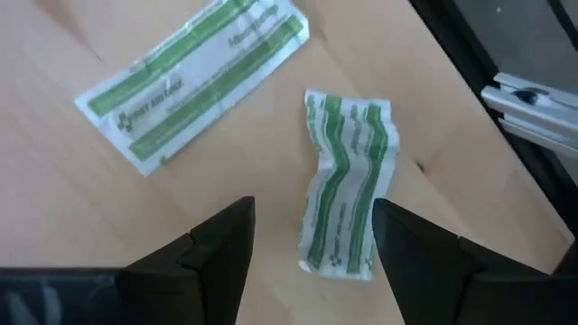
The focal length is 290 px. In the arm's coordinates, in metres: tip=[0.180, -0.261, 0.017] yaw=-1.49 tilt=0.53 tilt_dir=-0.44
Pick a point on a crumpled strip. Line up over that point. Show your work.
Crumpled strip: at (348, 181)
Going straight down, the gripper lands at: (307, 214)
Error right in the picture ~ 0.017 m
Error up in the picture ~ 0.014 m
Picture right, in the arm's axes = (cos(yaw), sin(yaw)) = (cos(-1.49), sin(-1.49)) = (0.081, -0.997)
Picture up, in the arm's axes = (-sin(yaw), cos(yaw)) = (0.997, 0.081)
Move = error right * picture right + error up * picture up = 0.017 * (0.081, -0.997) + 0.014 * (0.997, 0.081) = (0.015, -0.016) m
Target = tip + move = (0.180, -0.261) + (0.015, -0.016) = (0.195, -0.277) m
Distance to move = sqrt(0.015**2 + (-0.016)**2) = 0.022 m
Lined up already (within 0.02 m)? 0.022 >= 0.02, so no
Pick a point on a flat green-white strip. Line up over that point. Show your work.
Flat green-white strip: at (193, 79)
Going straight down, the gripper lands at: (307, 214)
Error right in the picture ~ -0.046 m
Error up in the picture ~ 0.051 m
Picture right, in the arm's axes = (cos(yaw), sin(yaw)) = (cos(-1.49), sin(-1.49)) = (0.081, -0.997)
Picture up, in the arm's axes = (-sin(yaw), cos(yaw)) = (0.997, 0.081)
Move = error right * picture right + error up * picture up = -0.046 * (0.081, -0.997) + 0.051 * (0.997, 0.081) = (0.047, 0.050) m
Target = tip + move = (0.180, -0.261) + (0.047, 0.050) = (0.227, -0.211) m
Distance to move = sqrt(0.047**2 + 0.050**2) = 0.069 m
Lined up already (within 0.02 m)? 0.069 >= 0.02, so no
